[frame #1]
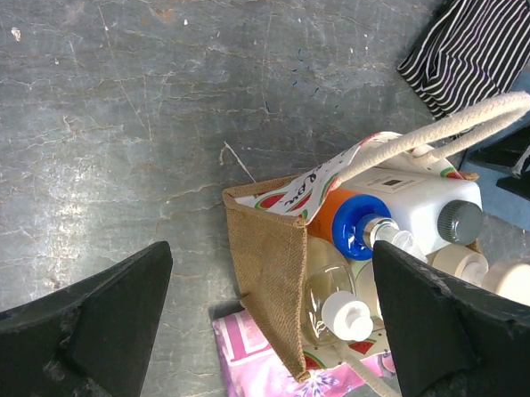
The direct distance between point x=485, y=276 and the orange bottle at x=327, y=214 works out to 131 millimetres.
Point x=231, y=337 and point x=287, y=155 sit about 210 millimetres from each other.
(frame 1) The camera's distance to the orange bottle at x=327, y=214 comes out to 287 millimetres.
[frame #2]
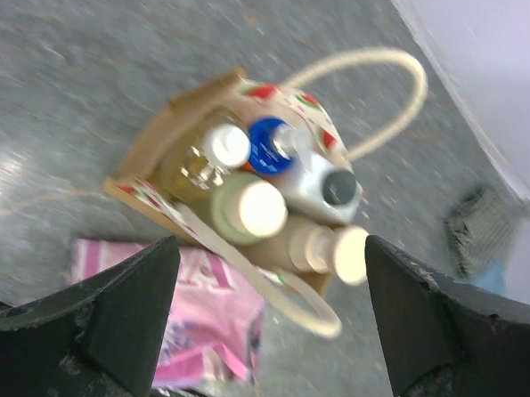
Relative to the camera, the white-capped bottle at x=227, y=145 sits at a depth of 254 millimetres.
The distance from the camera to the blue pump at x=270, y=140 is 311 millimetres.
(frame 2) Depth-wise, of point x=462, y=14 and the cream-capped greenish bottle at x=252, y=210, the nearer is the cream-capped greenish bottle at x=252, y=210.
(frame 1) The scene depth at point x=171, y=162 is 358 millimetres.
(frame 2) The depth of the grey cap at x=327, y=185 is 315 millimetres.
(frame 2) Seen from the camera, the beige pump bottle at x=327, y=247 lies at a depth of 287 millimetres.
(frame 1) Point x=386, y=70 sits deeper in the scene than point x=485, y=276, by 160 millimetres.
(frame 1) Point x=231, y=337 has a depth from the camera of 374 millimetres.
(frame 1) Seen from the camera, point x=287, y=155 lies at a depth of 399 millimetres.
